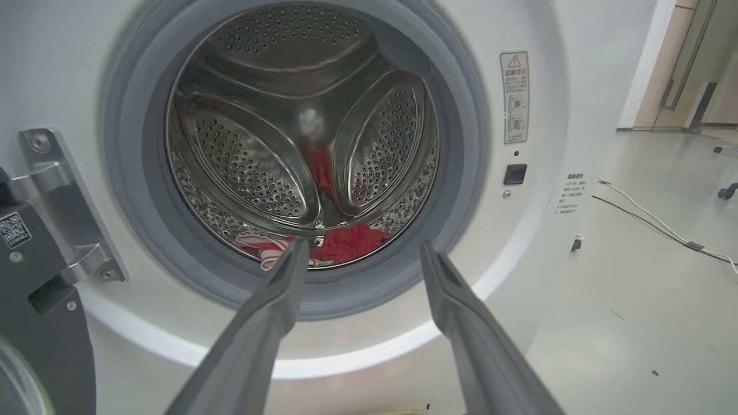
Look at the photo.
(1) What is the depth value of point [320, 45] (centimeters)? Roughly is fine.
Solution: Estimated at 44 cm.
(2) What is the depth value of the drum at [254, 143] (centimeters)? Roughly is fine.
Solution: Estimated at 53 cm.
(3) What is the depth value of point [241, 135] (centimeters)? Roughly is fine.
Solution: Estimated at 52 cm.
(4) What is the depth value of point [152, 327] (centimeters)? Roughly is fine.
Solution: Estimated at 26 cm.
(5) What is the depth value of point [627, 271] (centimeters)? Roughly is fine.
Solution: Estimated at 82 cm.
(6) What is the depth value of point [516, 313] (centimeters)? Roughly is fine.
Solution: Estimated at 33 cm.
